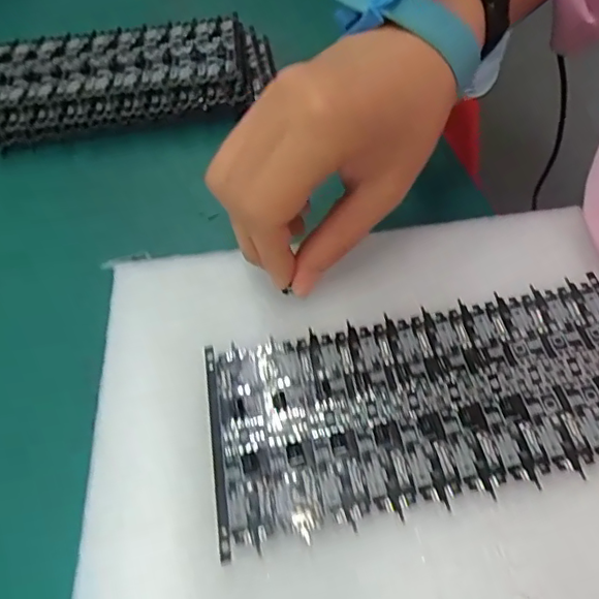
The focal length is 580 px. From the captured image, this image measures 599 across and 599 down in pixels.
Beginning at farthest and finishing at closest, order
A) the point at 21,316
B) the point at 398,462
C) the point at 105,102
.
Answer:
the point at 105,102
the point at 21,316
the point at 398,462

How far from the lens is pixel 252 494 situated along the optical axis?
19.9cm

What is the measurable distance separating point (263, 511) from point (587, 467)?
0.363 feet

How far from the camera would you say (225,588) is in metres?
0.183

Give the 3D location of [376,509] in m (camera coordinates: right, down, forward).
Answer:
(0.026, 0.070, 0.190)

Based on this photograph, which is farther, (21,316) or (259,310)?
(21,316)

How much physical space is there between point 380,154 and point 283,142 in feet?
0.121

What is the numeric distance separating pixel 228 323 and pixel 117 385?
49 millimetres

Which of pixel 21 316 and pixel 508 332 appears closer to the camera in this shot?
pixel 508 332

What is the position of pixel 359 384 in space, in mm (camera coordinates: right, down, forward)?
(23, 32, 219)

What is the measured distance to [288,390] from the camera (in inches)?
8.69

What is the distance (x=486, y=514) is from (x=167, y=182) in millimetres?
233

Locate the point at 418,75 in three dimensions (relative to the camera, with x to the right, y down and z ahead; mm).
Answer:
(46, -85, 220)

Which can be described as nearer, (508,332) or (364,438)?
(364,438)

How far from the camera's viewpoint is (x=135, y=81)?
0.335 m

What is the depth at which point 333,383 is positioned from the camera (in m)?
0.221

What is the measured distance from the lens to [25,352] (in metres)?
0.270

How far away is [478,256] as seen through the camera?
0.255 m

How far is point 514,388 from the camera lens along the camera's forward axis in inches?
8.30

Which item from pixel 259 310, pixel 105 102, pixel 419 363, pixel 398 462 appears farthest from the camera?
pixel 105 102

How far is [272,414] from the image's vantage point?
0.707 ft

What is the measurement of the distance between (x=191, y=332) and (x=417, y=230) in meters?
0.112

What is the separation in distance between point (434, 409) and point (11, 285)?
0.203 meters
